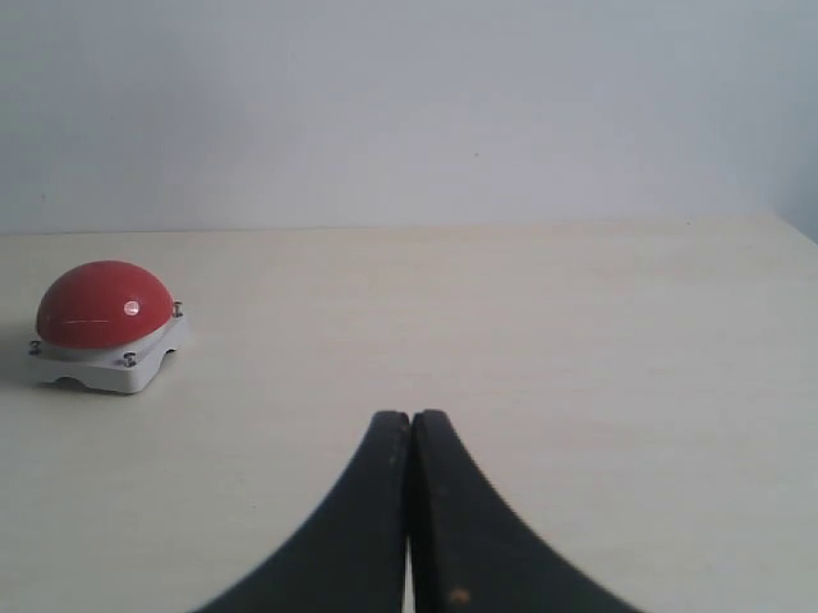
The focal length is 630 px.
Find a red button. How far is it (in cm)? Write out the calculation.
Position in the image: (104, 308)
Edge pixels: (99, 389), (118, 260)
Span in the image = √((118 - 99)² + (389 - 260)²) = 130 px
Actual span ≈ 9.5 cm
Depth = focal length · actual span / span in the image = 630 · 9.5 / 130 = 46.0 cm
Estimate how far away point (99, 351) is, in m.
0.440
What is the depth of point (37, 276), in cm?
60.4
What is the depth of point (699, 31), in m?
0.583
